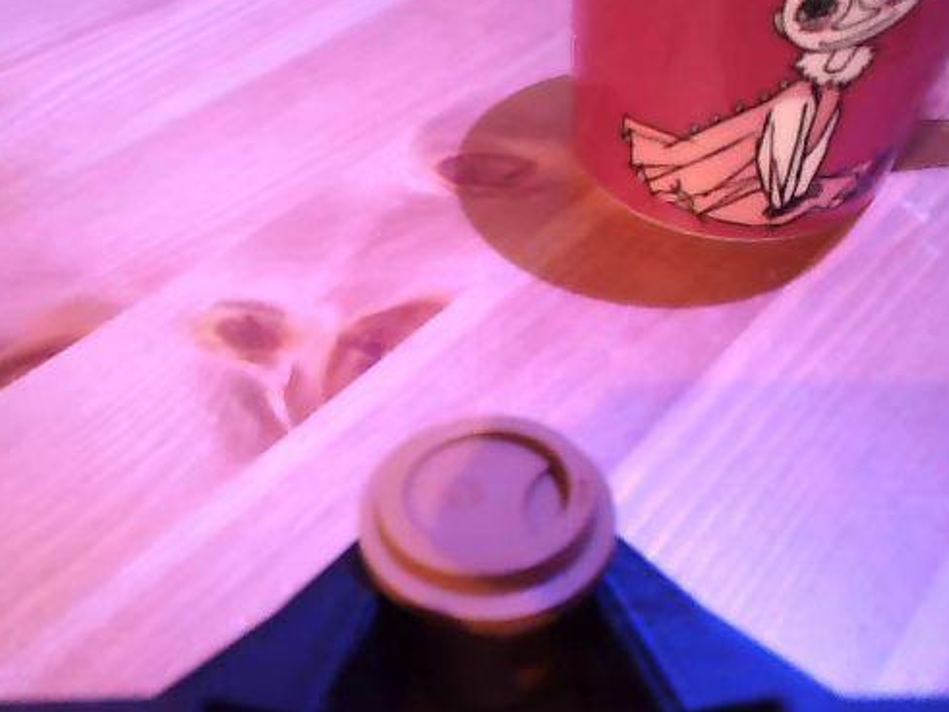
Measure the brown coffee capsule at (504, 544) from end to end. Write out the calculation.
True size ~ 2.6 cm
Edge pixels: (405, 604), (606, 485)
Size in pixels = sqrt((606 - 405)**2 + (604 - 485)**2) = 234 px
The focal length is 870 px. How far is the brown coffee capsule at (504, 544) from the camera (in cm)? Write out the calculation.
Distance from the camera = focal length * true size / size in pixels = 870 * 2.6 / 234 = 9.7 cm
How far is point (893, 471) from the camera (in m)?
0.144
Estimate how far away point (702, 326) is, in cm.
16.6
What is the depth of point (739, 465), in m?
0.145
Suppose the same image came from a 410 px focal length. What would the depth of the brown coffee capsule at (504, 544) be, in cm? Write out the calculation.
Distance from the camera = focal length * true size / size in pixels = 410 * 2.6 / 234 = 4.6 cm
